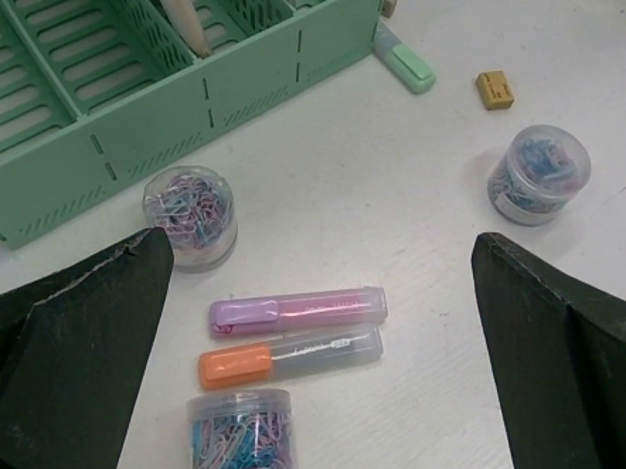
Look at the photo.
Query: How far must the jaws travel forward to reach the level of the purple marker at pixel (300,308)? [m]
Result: 0.086 m
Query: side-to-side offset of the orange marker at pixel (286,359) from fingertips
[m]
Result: left 0.028 m
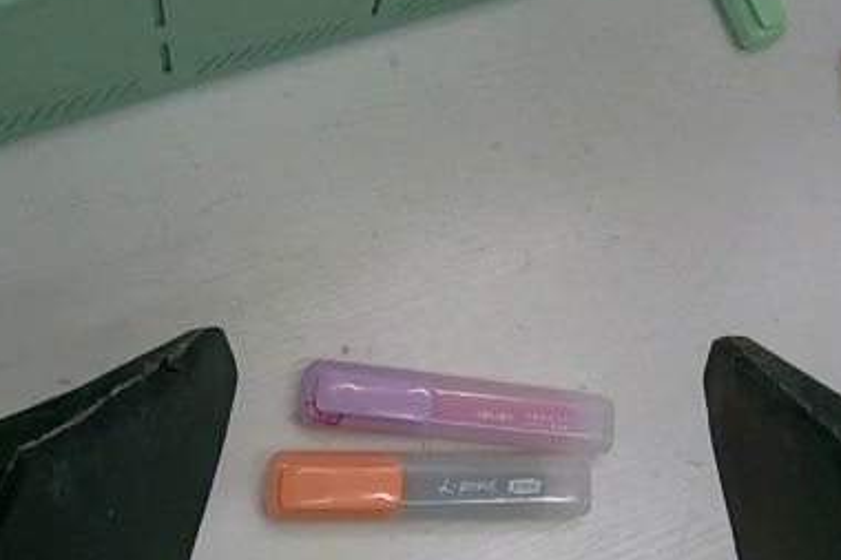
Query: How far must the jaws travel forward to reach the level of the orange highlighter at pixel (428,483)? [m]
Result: 0.050 m
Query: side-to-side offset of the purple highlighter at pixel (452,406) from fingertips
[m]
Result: left 0.011 m
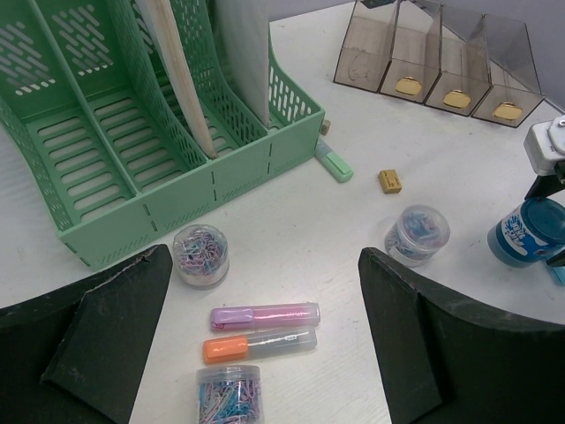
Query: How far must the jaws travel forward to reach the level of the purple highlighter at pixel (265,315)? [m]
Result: 0.069 m
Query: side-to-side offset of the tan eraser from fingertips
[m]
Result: right 0.160 m
